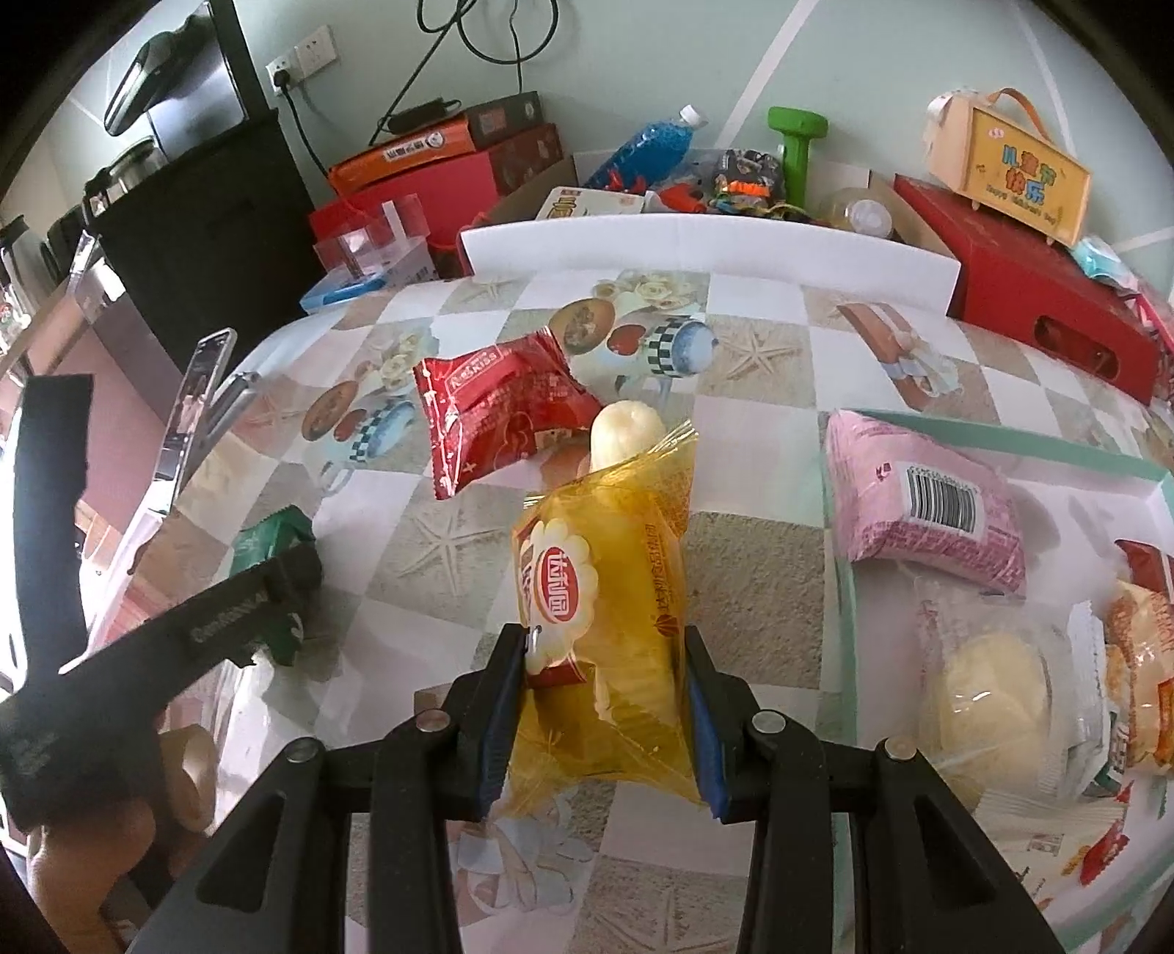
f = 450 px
[INFO] nearer the camera, the red packet located at x=499, y=405 or the yellow cake packet located at x=596, y=548: The yellow cake packet.
[INFO] width of the red packet located at x=499, y=405 in scene: 64 millimeters.
[INFO] viewer distance to the blue bottle located at x=662, y=144: 387 millimeters.
